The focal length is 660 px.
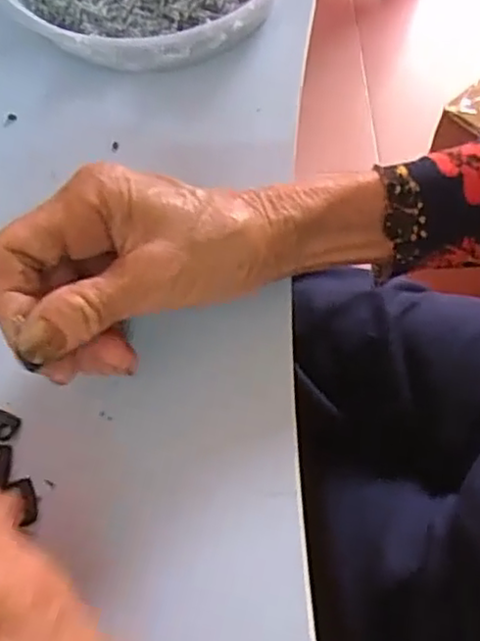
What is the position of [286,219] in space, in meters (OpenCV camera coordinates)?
(0.019, -0.043, 0.271)

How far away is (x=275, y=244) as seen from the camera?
0.273m

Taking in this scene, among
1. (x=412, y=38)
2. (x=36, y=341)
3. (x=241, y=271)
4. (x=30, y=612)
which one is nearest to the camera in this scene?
(x=30, y=612)

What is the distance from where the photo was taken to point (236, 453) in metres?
0.288

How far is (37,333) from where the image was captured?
0.242 m

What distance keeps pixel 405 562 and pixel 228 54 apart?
30.8 cm

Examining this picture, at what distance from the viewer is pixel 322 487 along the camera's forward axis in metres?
0.436

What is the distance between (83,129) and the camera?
35.6cm

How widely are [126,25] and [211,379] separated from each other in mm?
221

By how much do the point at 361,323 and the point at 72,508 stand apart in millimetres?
232

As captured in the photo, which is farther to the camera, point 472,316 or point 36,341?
point 472,316

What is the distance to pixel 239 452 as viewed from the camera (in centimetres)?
28.8

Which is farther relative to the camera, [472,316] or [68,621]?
[472,316]

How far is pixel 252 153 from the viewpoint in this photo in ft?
1.177

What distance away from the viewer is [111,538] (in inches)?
10.82

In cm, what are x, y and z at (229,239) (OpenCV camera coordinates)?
(-0.4, -3.2, 25.9)

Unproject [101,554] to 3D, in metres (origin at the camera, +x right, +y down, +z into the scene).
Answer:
(-0.054, 0.090, 0.272)

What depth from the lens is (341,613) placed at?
1.264 ft

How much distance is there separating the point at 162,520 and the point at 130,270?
103mm

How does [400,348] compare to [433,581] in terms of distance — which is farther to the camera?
[400,348]

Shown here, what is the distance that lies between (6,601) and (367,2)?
4.993 ft

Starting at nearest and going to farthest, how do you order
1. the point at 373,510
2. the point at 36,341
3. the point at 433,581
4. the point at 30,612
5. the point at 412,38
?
1. the point at 30,612
2. the point at 36,341
3. the point at 433,581
4. the point at 373,510
5. the point at 412,38
